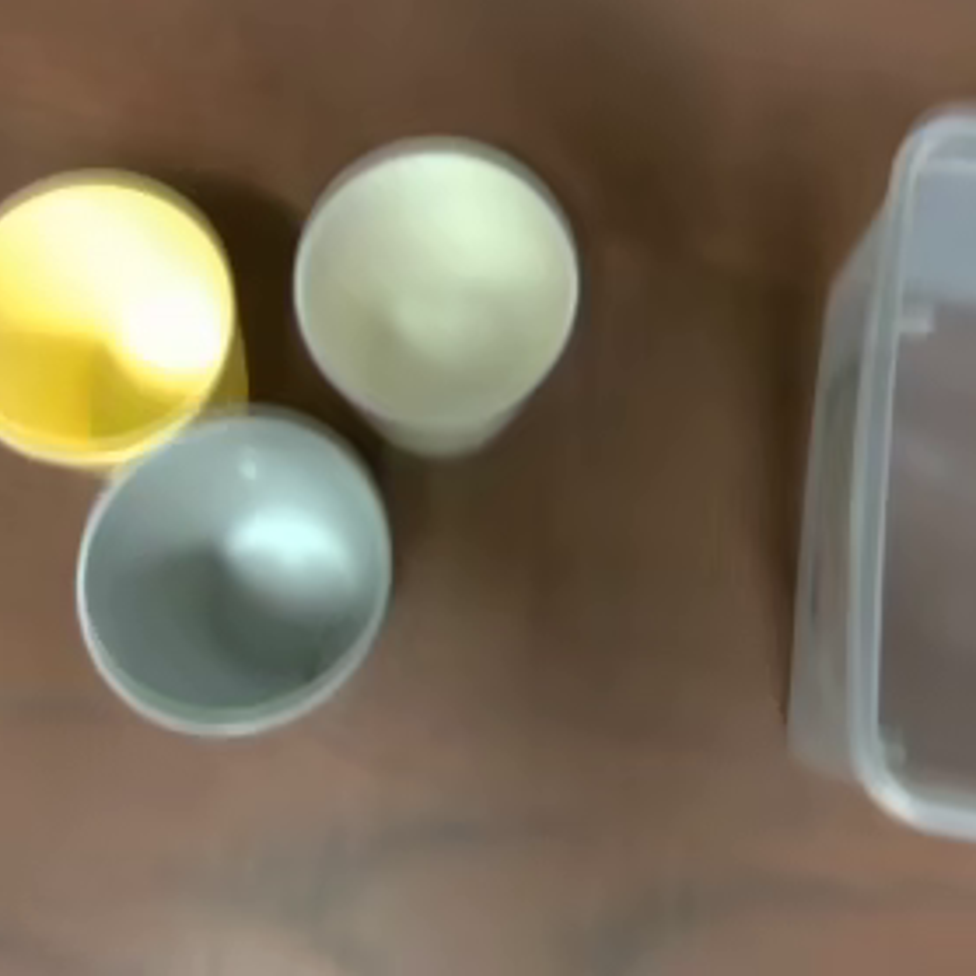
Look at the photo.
the white cup at pixel (435, 271) to the yellow cup at pixel (96, 358) dist (centimeters): 12.9
which nearer the yellow cup at pixel (96, 358) vs the white cup at pixel (435, 271): white cup
the white cup at pixel (435, 271)_width (centimeters): 7.9
